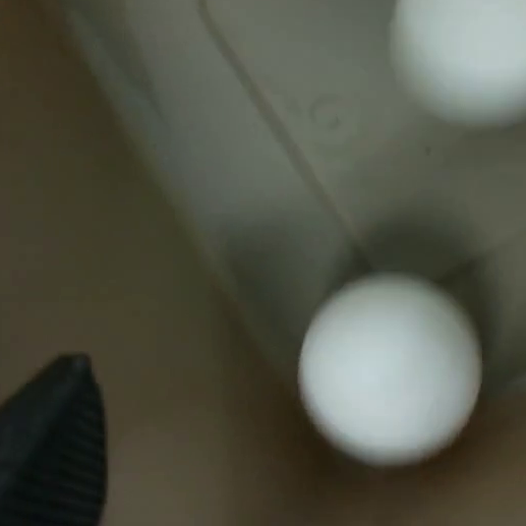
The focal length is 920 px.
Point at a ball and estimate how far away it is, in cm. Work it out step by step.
Pixel: (390, 366)
Opposite edges: (345, 453), (435, 285)
Size in pixels = √((435 − 345)² + (453 − 285)²) = 191 px
Physical size ≈ 5.1 cm
Depth = focal length × physical size ÷ size in pixels = 920 × 5.1 ÷ 191 = 24.6 cm
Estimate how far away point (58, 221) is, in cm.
22.0
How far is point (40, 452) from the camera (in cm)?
8.9
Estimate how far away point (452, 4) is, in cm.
21.7
